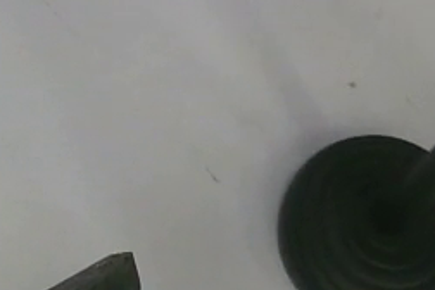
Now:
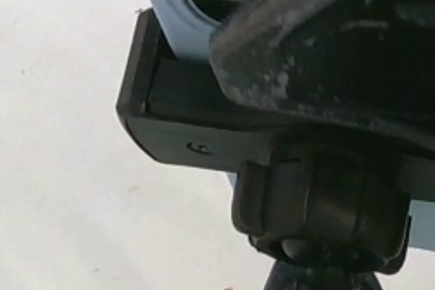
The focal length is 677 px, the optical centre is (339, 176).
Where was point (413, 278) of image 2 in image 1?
out of view
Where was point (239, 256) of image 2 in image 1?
[364, 61]
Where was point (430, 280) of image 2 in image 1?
out of view
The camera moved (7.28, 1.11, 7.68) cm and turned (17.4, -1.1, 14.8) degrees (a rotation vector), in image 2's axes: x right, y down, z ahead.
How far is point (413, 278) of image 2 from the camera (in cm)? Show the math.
Same point in image 1: out of view, so can't triangulate
Estimated depth ≈ 35.4 cm
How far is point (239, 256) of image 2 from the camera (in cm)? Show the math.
Same point in image 1: (364, 61)
Lens distortion: small
Without the rotation = (364, 61) rotated by (-17.4, 1.1, -14.8) degrees = (373, 262)
Disparity in x = 373 - 239 = 134 px
Pixels from centre = 373 - 339 = 34 px
Depth = (focal length × move right - pixels from centre × move ahead) / disparity = (677 × 7.28 - 34 × 7.68) / 134 = (4928.56 - 261.12) / 134 = 4667.44 / 134 = 34.8 cm
